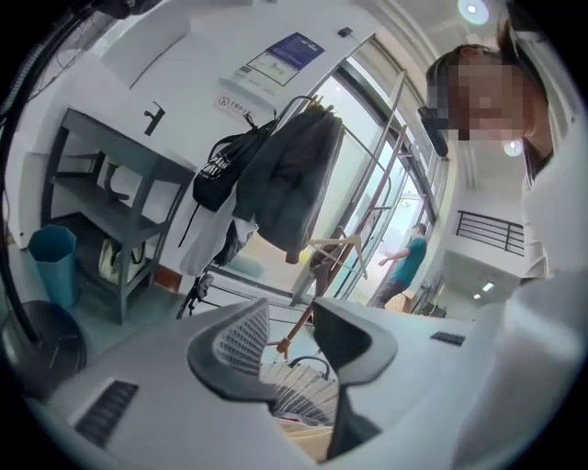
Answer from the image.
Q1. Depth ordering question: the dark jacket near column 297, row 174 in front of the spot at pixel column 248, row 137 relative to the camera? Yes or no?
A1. Yes.

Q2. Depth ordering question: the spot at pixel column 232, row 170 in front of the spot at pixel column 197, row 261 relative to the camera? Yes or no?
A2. No.

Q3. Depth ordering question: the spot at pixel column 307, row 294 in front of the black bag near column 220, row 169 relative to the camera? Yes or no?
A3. No.

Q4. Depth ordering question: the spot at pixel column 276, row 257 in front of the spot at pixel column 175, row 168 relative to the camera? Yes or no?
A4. No.

